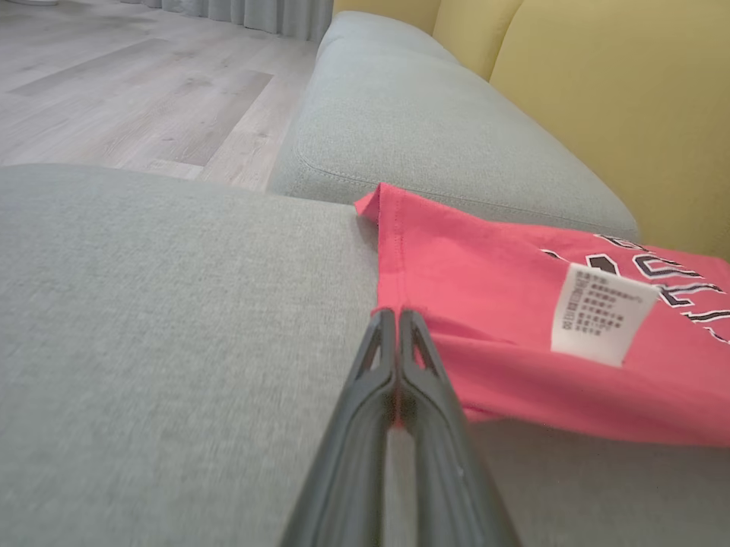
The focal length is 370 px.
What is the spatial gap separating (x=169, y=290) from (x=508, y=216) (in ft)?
1.363

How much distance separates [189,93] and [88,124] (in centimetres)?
49.9

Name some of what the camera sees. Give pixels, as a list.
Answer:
- garment (516, 304)
- white care label (595, 316)

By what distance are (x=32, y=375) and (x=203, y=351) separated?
0.063 m

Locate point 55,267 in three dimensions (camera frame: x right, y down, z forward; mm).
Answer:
(-161, -3, 202)

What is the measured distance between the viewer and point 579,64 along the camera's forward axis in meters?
0.836

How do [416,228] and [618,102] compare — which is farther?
[618,102]

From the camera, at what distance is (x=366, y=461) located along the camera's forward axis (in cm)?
6.1

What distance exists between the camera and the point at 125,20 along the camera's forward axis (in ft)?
8.022

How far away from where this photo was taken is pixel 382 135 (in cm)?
52.4

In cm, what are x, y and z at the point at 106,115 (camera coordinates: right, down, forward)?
(-83.5, -51.0, 126.0)

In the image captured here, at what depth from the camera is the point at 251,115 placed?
5.021 feet

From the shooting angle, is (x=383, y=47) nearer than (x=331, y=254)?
No

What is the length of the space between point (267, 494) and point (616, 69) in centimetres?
94.0

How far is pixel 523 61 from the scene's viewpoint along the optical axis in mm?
1113

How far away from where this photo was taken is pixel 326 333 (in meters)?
0.189

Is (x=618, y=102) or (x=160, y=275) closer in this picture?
(x=160, y=275)

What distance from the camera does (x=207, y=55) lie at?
2140 millimetres
